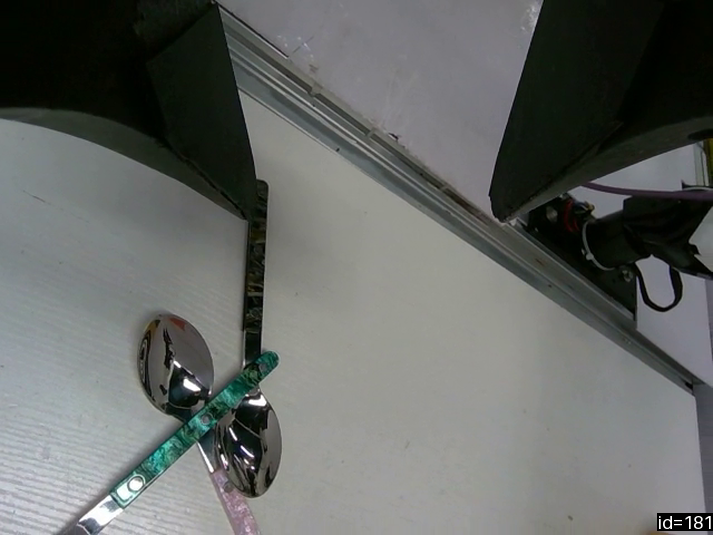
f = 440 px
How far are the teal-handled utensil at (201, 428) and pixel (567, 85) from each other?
24.8 cm
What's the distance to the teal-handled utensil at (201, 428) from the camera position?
25.1 cm, roughly.
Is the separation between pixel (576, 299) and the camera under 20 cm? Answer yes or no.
No.
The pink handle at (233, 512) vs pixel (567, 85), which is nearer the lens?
Pixel (567, 85), I think.
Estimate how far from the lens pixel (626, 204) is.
Approximately 47.9 cm.
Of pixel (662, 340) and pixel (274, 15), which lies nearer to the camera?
Should be pixel (274, 15).
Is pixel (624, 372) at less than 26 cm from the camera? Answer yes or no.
No.
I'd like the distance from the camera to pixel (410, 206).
41.5 cm, roughly.
